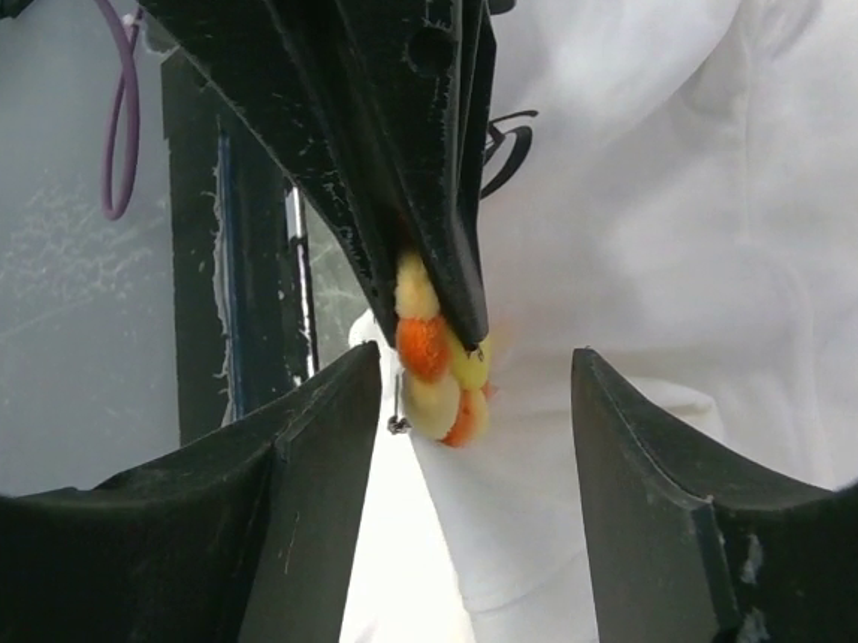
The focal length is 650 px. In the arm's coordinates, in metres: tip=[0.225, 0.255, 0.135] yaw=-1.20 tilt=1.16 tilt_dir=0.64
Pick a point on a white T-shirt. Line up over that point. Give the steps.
White T-shirt: at (809, 223)
Where the gripper would land: (647, 386)
Offset right in the image ≈ 0.063 m
Offset up in the image ≈ 0.055 m
Image right, in the arm's axes = (cos(yaw), sin(yaw)) = (cos(-1.20), sin(-1.20)) = (0.362, -0.932)
Image up, in the arm's axes = (-sin(yaw), cos(yaw)) = (0.932, 0.362)
Move = offset right * image right + offset up * image up = 0.063 * (0.362, -0.932) + 0.055 * (0.932, 0.362) = (0.074, -0.039) m
New position = tip + move = (0.225, 0.255) + (0.074, -0.039) = (0.299, 0.216) m
Length of the move = sqrt(0.074^2 + (-0.039)^2) = 0.084 m
Lined up to begin with (within 0.02 m)? 0.084 >= 0.02, so no
